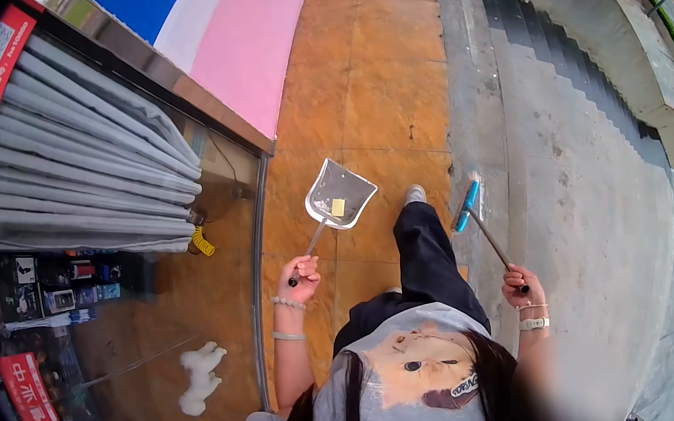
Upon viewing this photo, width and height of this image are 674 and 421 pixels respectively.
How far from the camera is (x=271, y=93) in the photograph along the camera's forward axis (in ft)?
4.979

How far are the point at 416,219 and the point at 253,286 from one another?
99.4 centimetres

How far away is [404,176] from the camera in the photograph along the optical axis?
1.400 meters

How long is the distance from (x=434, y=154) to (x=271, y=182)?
3.025 feet

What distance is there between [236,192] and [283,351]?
107.3 cm

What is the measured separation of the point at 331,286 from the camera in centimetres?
139.9

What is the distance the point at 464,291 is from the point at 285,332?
0.443 metres

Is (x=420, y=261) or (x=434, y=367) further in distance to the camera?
(x=420, y=261)

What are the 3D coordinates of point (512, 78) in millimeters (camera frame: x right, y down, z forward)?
(1149, -909, 1402)

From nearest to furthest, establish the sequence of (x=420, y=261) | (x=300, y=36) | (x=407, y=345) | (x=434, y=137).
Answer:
(x=407, y=345)
(x=420, y=261)
(x=434, y=137)
(x=300, y=36)

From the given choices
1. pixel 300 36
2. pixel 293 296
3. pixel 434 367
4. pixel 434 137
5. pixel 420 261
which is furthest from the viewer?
pixel 300 36

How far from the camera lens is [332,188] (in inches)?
48.53

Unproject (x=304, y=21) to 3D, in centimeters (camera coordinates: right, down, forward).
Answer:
(-27.6, -133.3, 159.0)

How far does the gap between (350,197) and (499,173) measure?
0.892m

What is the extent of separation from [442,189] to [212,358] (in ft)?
5.489

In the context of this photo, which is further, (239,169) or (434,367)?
(239,169)

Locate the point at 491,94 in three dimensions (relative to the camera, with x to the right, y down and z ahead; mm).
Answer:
(947, -745, 1401)

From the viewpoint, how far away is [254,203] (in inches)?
60.30

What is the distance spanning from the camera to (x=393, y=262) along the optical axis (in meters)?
1.379

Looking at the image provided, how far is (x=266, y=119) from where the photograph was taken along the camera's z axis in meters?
1.497

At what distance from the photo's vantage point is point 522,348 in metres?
0.368

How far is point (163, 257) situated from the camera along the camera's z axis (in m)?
1.549

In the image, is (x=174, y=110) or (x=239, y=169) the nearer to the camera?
(x=174, y=110)
